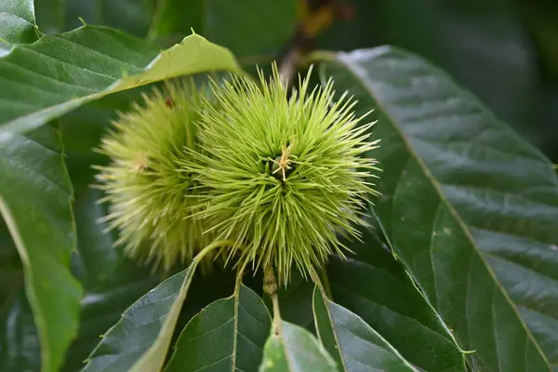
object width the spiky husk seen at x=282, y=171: 6.0 centimetres.
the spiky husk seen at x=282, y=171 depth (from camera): 25.1 centimetres.
